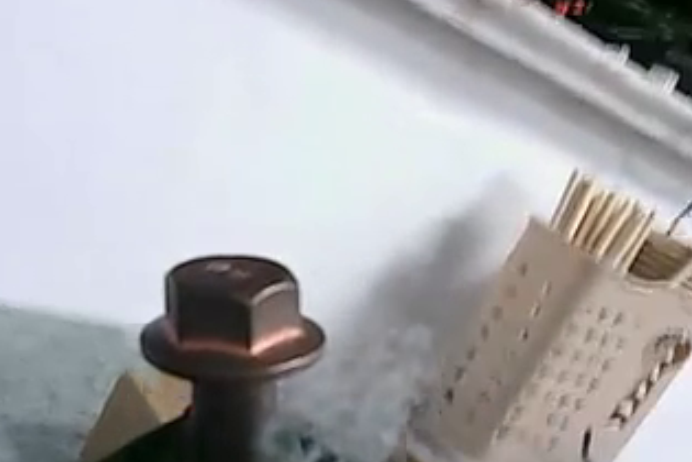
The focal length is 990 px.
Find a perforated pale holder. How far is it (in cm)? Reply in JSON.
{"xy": [570, 353], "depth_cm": 56.4}
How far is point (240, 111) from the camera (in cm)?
52.4
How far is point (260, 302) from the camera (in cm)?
11.0
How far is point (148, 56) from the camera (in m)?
0.484
